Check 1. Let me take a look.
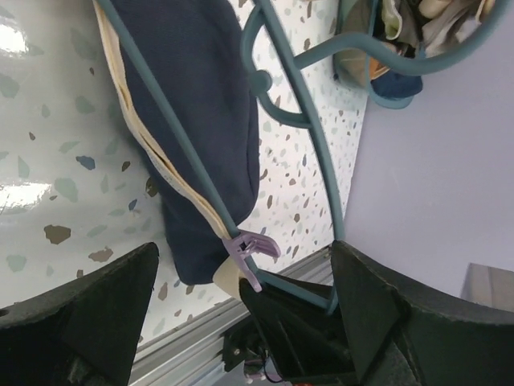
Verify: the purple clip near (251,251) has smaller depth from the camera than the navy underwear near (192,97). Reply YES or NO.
YES

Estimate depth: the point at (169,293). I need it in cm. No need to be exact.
35 centimetres

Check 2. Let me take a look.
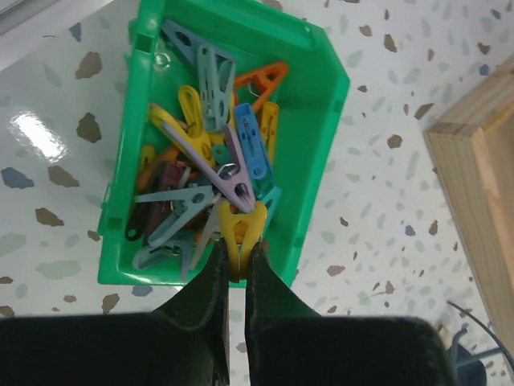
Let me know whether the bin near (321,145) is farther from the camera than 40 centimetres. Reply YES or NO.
NO

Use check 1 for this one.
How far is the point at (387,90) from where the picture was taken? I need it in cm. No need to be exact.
55 centimetres

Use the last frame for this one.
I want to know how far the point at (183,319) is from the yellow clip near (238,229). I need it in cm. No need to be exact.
8 centimetres

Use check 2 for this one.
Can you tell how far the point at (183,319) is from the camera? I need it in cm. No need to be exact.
7 centimetres

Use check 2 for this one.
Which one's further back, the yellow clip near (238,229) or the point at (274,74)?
The point at (274,74)

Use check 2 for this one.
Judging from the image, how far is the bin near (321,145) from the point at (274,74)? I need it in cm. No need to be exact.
8 centimetres

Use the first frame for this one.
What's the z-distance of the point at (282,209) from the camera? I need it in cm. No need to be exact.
50 centimetres

